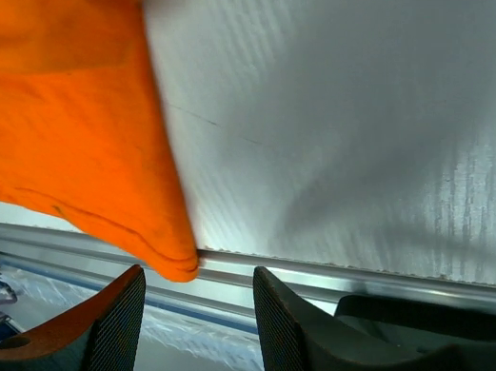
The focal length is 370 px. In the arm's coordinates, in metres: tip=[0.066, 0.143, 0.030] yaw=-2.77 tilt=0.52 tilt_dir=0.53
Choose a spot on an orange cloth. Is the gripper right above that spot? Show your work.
Orange cloth: pixel (32, 83)
Spot straight below the gripper: (222, 227)
Error right in the image ≈ -0.080 m
Error up in the image ≈ 0.047 m
Image right, in the arm's axes = (cos(yaw), sin(yaw)) = (cos(-2.77), sin(-2.77)) = (-0.932, -0.363)
Image up, in the arm's axes = (-sin(yaw), cos(yaw)) = (0.363, -0.932)
Move = error right · image right + error up · image up = -0.080 · (-0.932, -0.363) + 0.047 · (0.363, -0.932) = (0.092, -0.015) m
Goal = tip + move = (0.066, 0.143) + (0.092, -0.015) = (0.158, 0.128) m
Distance to move = √(0.092² + (-0.015)²) = 0.093 m
Lined up (within 0.02 m)? 0.093 ≥ 0.02, so no
